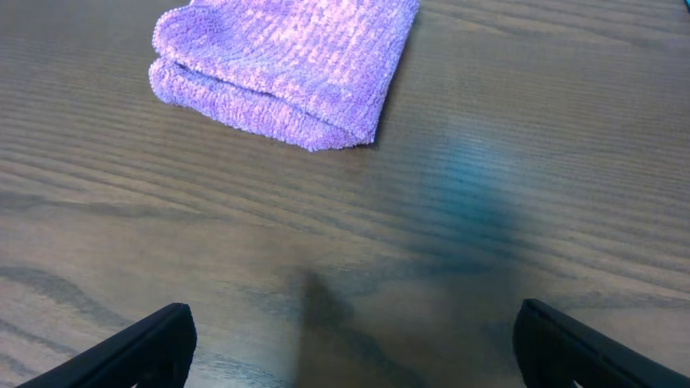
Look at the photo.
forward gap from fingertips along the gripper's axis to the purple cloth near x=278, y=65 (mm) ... 156
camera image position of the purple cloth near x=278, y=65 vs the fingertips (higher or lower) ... higher
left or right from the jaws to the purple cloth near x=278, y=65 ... left
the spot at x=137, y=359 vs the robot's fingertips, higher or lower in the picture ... lower
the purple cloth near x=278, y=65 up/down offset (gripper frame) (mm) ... up by 49
